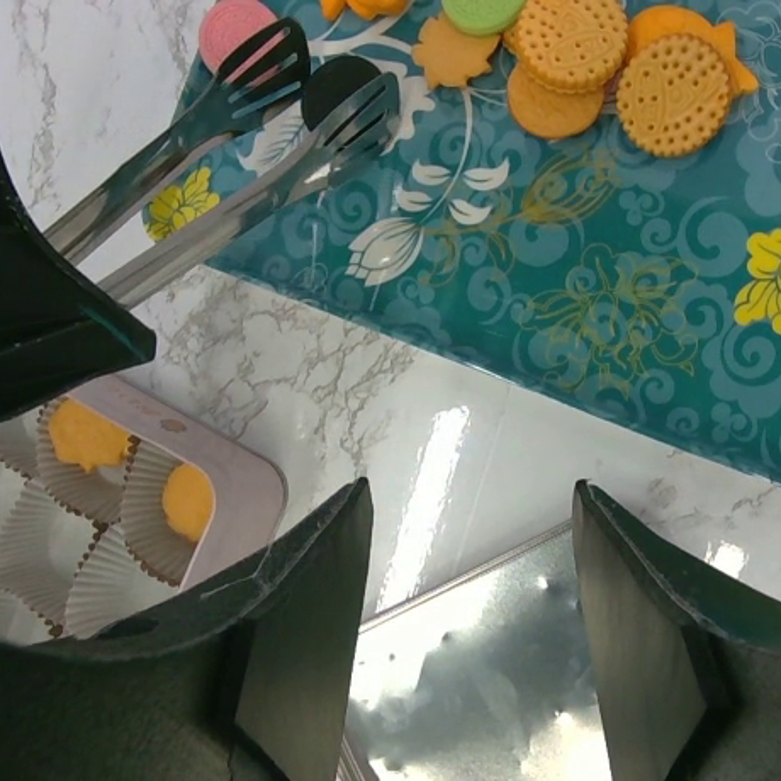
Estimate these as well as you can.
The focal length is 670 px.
Suppose two copies of the round orange cookie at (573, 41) slid sideways at the same speed in opposite directions. Which way, right or left, is the one that exits the photo first going?
=> right
If the gripper moved sideways into the round orange cookie, which side of the gripper, left or right, would lead into the contact, as the camera sees it?
=> right
